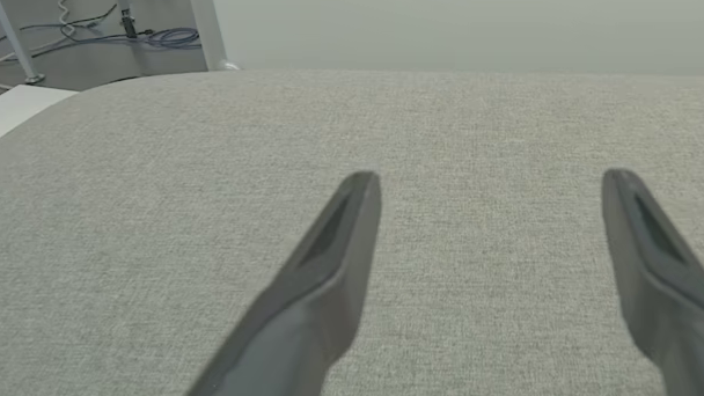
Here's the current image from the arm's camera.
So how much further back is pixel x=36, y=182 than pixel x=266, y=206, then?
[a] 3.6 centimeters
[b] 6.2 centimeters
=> [b] 6.2 centimeters
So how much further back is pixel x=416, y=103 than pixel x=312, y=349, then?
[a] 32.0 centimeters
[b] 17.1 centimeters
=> [a] 32.0 centimeters
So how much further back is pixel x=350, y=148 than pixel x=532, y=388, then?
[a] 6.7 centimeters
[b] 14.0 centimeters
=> [b] 14.0 centimeters
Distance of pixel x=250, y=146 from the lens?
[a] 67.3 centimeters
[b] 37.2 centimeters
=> [b] 37.2 centimeters
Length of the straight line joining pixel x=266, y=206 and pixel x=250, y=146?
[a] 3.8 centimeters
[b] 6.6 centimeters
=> [b] 6.6 centimeters
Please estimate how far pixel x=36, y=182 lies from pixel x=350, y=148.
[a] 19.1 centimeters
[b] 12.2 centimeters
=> [a] 19.1 centimeters
